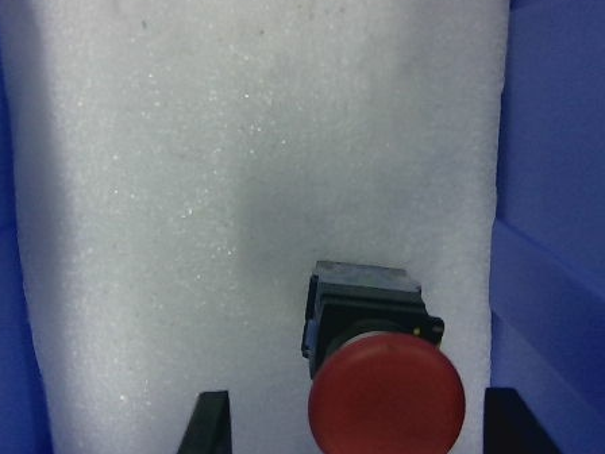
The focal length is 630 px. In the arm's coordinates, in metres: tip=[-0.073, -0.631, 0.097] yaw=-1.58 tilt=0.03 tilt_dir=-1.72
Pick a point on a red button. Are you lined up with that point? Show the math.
Red button: pixel (388, 395)
Where the gripper would land: (354, 422)
Error right in the image ~ 0.007 m
Error up in the image ~ 0.013 m
Image right, in the arm's axes = (cos(yaw), sin(yaw)) = (cos(-1.58), sin(-1.58)) = (-0.009, -1.000)
Image up, in the arm's axes = (-sin(yaw), cos(yaw)) = (1.000, -0.009)
Move = error right * image right + error up * image up = 0.007 * (-0.009, -1.000) + 0.013 * (1.000, -0.009) = (0.013, -0.007) m
Target = tip + move = (-0.073, -0.631) + (0.013, -0.007) = (-0.060, -0.638) m
Distance to move = sqrt(0.013**2 + (-0.007)**2) = 0.015 m
Lined up (within 0.02 m)? 0.015 < 0.02, so yes
